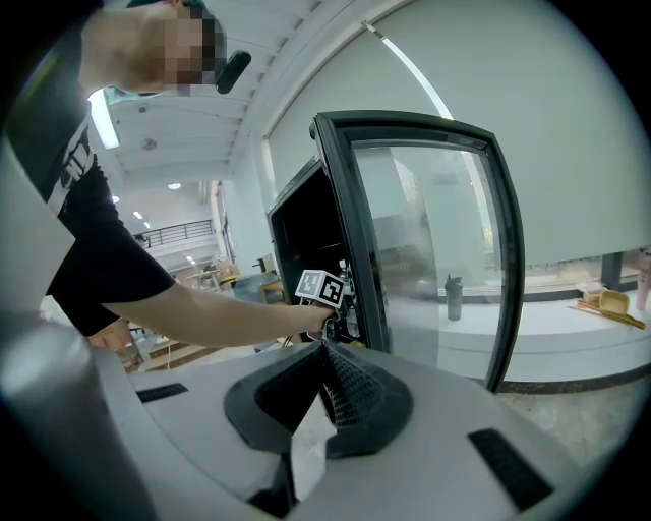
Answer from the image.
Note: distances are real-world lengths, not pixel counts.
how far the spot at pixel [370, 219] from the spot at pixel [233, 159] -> 3.31 meters.
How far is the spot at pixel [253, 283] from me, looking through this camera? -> 1.59 meters.
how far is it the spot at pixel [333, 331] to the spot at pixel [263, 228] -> 1.87 meters.
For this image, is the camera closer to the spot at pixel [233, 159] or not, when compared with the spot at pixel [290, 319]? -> No.
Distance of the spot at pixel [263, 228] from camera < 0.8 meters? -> No.
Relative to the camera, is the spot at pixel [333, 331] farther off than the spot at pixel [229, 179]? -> No.
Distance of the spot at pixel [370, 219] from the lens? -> 0.20 meters.
